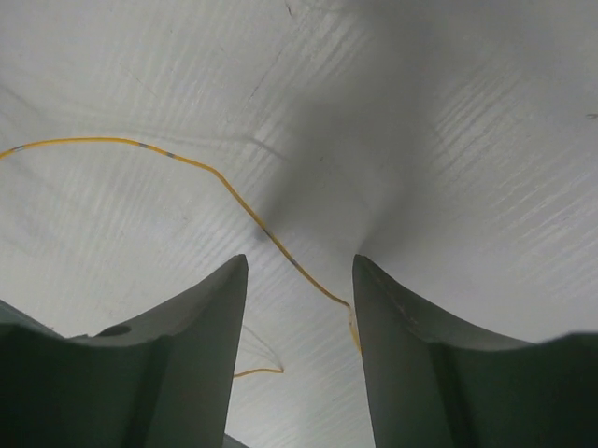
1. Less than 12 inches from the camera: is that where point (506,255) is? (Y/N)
Y.
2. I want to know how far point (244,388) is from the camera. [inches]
9.1 inches.
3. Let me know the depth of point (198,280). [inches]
7.5 inches.
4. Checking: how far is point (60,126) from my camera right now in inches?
6.3 inches.
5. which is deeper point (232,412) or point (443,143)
Point (232,412).
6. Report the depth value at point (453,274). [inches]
6.4 inches.
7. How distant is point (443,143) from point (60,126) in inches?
6.4 inches.
